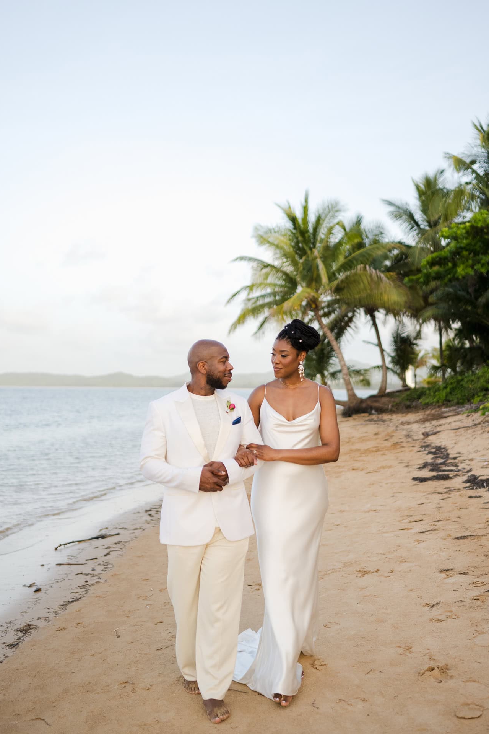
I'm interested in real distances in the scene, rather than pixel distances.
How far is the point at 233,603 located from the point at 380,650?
3.83ft

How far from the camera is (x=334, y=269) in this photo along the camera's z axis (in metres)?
24.2

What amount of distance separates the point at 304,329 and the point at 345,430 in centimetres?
1638

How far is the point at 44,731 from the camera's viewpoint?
10.7ft

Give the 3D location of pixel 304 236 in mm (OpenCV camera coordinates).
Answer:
(2438, -5336, 23949)

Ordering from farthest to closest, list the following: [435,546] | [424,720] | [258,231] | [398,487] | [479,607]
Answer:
[258,231]
[398,487]
[435,546]
[479,607]
[424,720]

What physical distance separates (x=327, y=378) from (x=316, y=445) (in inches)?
1096

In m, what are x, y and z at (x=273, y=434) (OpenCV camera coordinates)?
(0.18, 0.41, 3.59)

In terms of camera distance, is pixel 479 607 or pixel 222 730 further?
pixel 479 607

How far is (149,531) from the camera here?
28.8ft

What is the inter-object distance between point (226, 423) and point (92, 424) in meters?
36.7

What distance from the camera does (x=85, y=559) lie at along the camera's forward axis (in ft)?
24.1

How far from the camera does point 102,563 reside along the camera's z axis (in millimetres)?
7088

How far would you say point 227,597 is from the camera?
324cm

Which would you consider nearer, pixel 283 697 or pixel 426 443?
pixel 283 697

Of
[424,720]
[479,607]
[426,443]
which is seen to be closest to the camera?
[424,720]

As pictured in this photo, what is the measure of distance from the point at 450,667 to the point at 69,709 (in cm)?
220

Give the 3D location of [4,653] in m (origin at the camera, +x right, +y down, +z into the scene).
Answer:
(-1.81, 2.16, 4.55)

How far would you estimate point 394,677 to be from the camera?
3.41m

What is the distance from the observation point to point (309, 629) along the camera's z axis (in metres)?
3.69

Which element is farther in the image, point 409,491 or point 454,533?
point 409,491

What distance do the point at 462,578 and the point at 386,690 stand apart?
5.79 ft

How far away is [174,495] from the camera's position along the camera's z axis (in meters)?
3.16
